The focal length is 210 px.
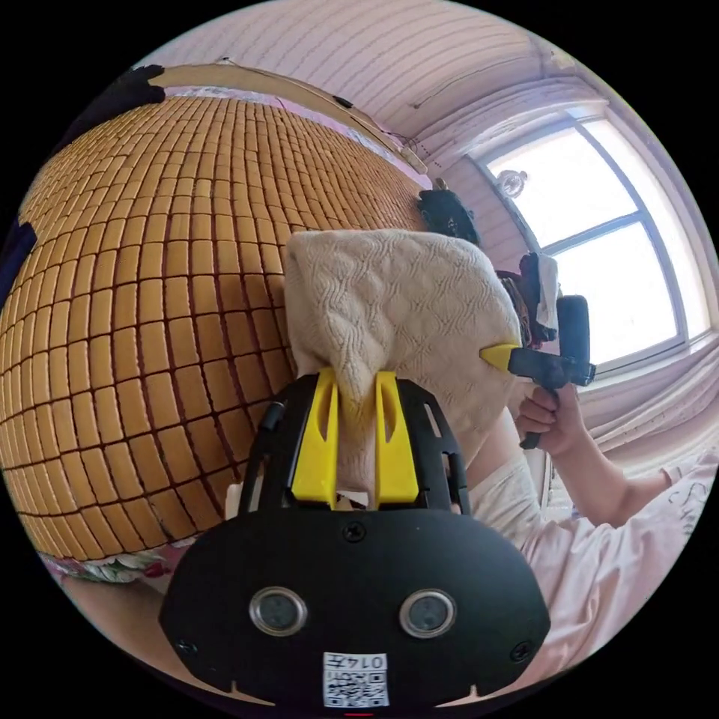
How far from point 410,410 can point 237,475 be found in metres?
0.156

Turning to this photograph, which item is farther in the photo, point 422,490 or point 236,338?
point 236,338

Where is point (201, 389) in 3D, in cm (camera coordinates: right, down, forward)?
(-13.5, 1.9, 14.5)

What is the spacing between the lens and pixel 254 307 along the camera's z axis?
0.194 metres

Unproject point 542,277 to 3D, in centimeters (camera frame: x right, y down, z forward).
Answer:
(66.5, -33.0, 56.6)

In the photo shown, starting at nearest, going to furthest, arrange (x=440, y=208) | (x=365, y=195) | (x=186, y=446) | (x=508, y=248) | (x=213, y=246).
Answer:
(x=186, y=446), (x=213, y=246), (x=365, y=195), (x=440, y=208), (x=508, y=248)

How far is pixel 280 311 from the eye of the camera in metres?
0.212

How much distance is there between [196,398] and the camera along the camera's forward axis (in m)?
0.141

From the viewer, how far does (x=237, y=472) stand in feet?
0.481

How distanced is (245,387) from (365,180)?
2.028 feet

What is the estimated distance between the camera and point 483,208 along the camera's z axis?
1304 millimetres

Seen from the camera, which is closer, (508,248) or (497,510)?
(497,510)

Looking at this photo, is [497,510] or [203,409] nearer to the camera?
[203,409]

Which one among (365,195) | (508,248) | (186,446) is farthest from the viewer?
(508,248)

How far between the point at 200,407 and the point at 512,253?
1972 millimetres

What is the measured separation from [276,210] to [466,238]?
633 mm

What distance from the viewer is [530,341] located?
0.648 metres

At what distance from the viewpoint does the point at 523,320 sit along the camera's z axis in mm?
647

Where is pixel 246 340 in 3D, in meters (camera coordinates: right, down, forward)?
(-0.111, -0.025, 0.182)

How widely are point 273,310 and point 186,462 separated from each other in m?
0.167

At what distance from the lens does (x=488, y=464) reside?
0.334 meters

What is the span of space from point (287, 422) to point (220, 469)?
11.9 centimetres

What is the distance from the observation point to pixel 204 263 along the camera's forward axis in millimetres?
164
